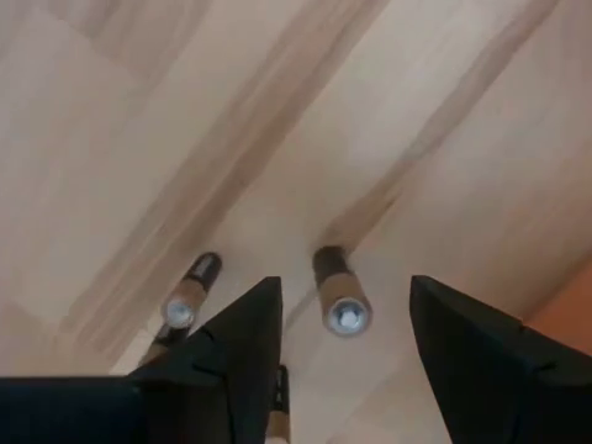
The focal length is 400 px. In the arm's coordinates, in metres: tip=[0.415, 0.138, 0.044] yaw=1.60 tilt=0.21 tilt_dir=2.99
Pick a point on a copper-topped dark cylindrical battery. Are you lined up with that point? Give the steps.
Copper-topped dark cylindrical battery: at (345, 306)
Where the gripper would land: (346, 292)
Offset right in the image ≈ -0.001 m
Offset up in the image ≈ -0.002 m
Image right, in the arm's axes = (cos(yaw), sin(yaw)) = (cos(1.60), sin(1.60)) = (-0.029, 1.000)
Image up, in the arm's axes = (-sin(yaw), cos(yaw)) = (-1.000, -0.029)
Move = offset right × image right + offset up × image up = -0.001 × (-0.029, 1.000) + (-0.002) × (-1.000, -0.029) = (0.002, -0.001) m
Goal = tip + move = (0.415, 0.138) + (0.002, -0.001) = (0.417, 0.137) m
Length of the move = √(0.002² + (-0.001)²) = 0.002 m
Lined up (within 0.02 m)? 0.002 < 0.02, so yes
